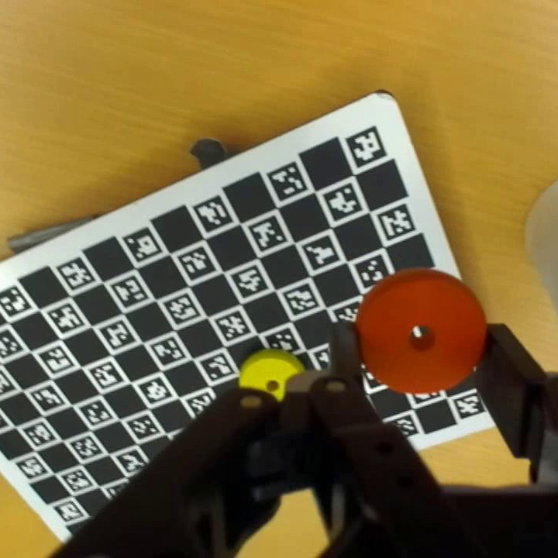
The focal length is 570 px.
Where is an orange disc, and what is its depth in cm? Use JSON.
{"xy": [419, 316], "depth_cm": 16.0}
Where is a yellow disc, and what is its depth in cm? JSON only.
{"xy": [271, 365], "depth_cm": 30.2}
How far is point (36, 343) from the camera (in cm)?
31.1
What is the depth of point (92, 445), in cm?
34.1
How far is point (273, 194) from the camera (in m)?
0.27
